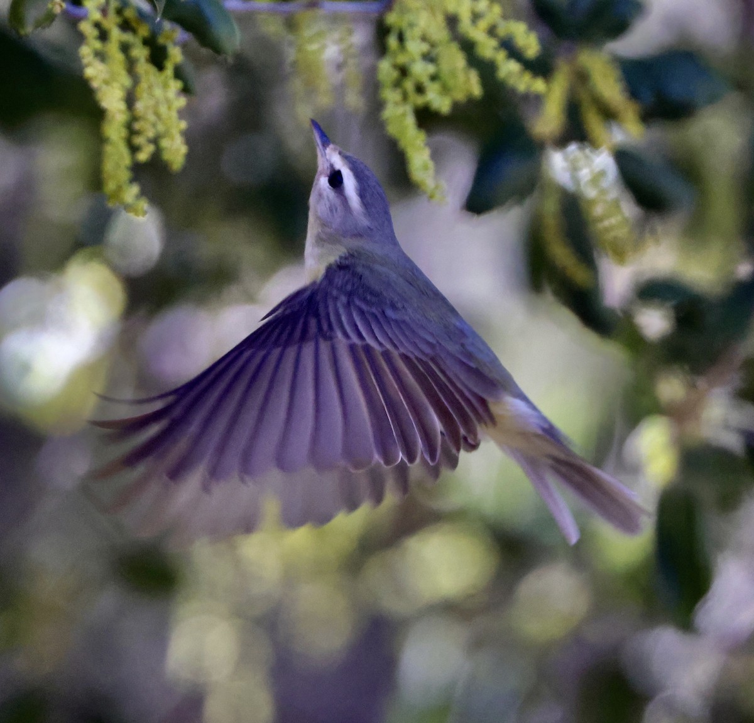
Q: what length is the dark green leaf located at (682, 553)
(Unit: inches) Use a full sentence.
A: Taking its longest dimension, the dark green leaf located at (682, 553) measures about 1.3 in.
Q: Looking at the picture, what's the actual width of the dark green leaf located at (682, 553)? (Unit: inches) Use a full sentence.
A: From the image, the width of the dark green leaf located at (682, 553) is estimated at 0.5 in.
